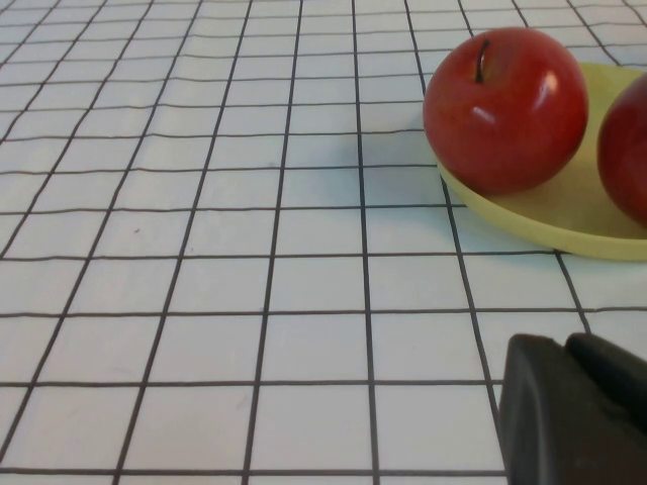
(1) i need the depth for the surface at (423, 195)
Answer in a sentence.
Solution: The image puts the surface at (423, 195) at a depth of 13.7 inches.
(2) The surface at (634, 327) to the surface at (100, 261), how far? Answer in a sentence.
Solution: Measured point to point, the surface at (634, 327) and the surface at (100, 261) are 10.3 inches apart.
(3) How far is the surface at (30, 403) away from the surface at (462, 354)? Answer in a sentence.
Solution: Measured point to point, the surface at (30, 403) and the surface at (462, 354) are 7.3 inches apart.
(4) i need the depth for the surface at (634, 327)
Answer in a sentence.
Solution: Seen from the camera, the surface at (634, 327) lies at a depth of 10.5 inches.
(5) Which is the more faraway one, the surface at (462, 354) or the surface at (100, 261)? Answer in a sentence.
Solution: Comparing how far the surface at (462, 354) and the surface at (100, 261) are from the camera, the farther is the surface at (100, 261).
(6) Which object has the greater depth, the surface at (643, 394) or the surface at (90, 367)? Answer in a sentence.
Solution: Given the surface at (643, 394) and the surface at (90, 367), the farther one from the lens is the surface at (90, 367).
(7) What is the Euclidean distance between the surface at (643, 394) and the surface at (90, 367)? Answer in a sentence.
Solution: Going straight from the surface at (643, 394) to the surface at (90, 367) covers 9.5 inches.
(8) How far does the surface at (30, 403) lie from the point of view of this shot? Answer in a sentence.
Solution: Relative to the camera, the surface at (30, 403) sits at a depth of 10.3 inches.
